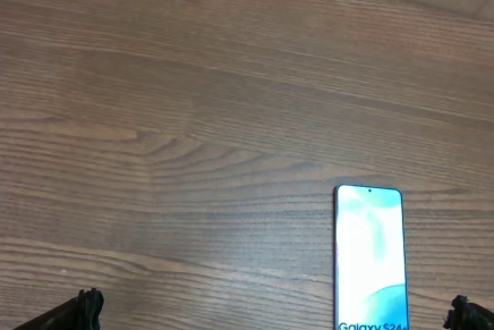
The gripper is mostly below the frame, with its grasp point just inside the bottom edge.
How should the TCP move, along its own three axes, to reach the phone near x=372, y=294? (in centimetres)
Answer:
right by 9.3, down by 18.3, forward by 21.1
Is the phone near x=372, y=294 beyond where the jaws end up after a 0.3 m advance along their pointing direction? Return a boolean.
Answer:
False
